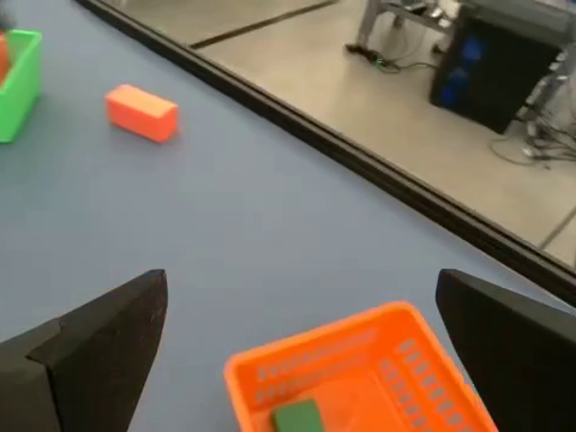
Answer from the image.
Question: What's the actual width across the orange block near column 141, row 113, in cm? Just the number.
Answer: 3.7

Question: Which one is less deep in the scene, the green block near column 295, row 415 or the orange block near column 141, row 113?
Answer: green block

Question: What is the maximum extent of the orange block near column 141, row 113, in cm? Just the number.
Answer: 6.7

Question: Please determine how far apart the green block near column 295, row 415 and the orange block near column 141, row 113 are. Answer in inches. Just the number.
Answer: 10.9

